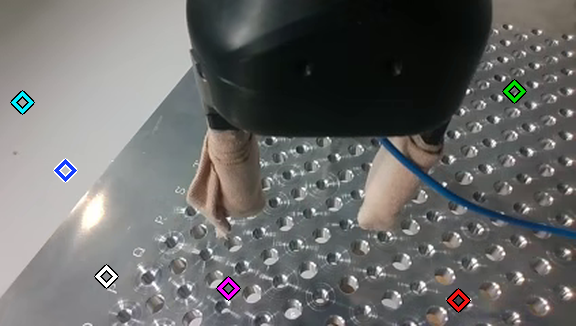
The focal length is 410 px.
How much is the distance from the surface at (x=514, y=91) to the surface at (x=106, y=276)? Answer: 0.26 meters.
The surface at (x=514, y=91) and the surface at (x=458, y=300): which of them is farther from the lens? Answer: The surface at (x=514, y=91).
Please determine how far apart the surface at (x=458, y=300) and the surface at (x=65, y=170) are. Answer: 0.22 meters.
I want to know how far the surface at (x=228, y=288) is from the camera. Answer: 0.19 meters.
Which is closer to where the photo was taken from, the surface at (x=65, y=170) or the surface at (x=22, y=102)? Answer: The surface at (x=65, y=170).
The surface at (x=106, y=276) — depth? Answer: 0.20 meters.
